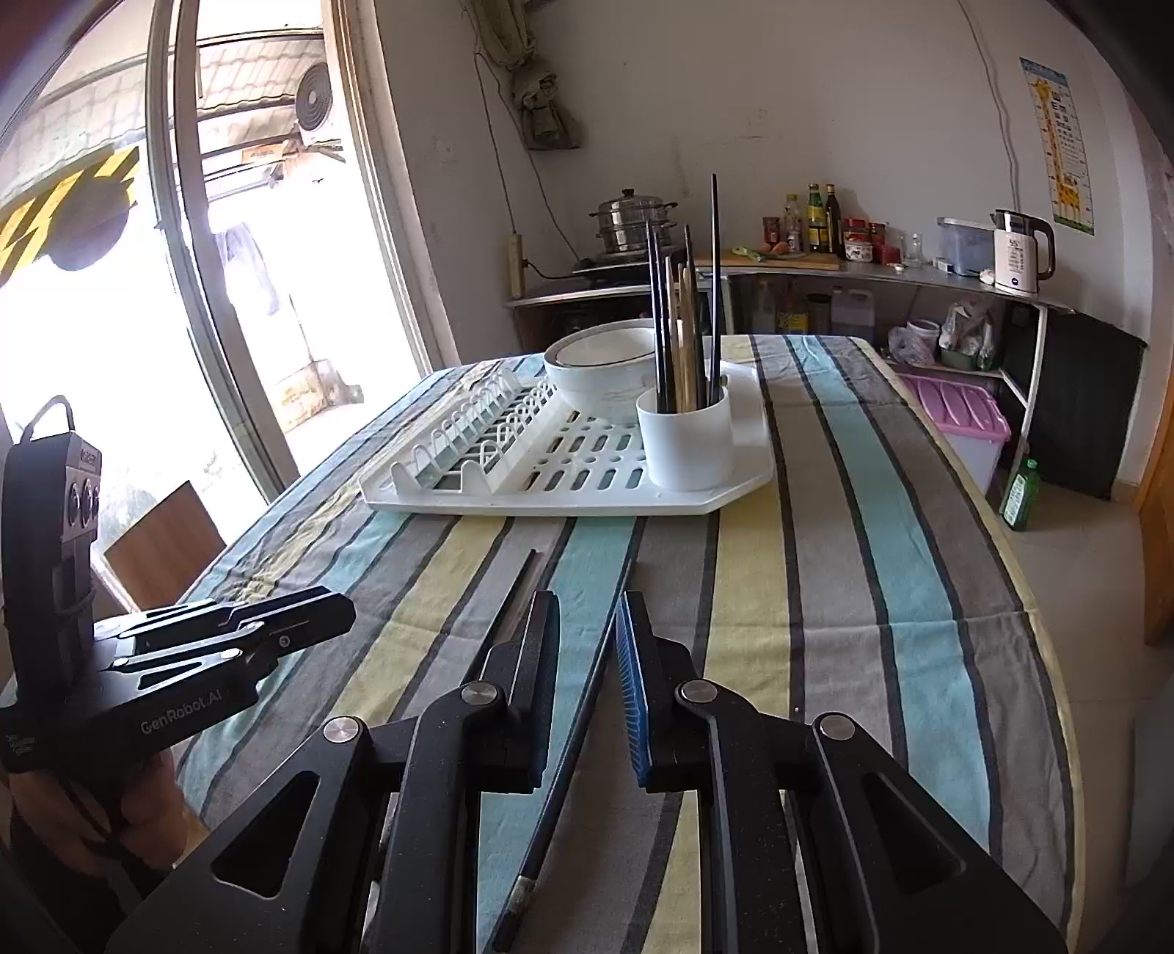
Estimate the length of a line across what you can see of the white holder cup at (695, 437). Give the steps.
Actual size ≈ 6.3 cm
Edges: (643, 442), (732, 435)
Apparent size = √((732 - 643)² + (442 - 435)²) = 89 px
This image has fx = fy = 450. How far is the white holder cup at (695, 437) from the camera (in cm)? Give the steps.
Distance = focal length · actual size / apparent size = 450 · 6.3 / 89 = 31.9 cm
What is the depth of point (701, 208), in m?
1.39
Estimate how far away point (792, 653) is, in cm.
20.4
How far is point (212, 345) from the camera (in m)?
0.76
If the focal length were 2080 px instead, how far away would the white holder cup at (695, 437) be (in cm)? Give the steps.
Distance = focal length · actual size / apparent size = 2080 · 6.3 / 89 = 147.2 cm
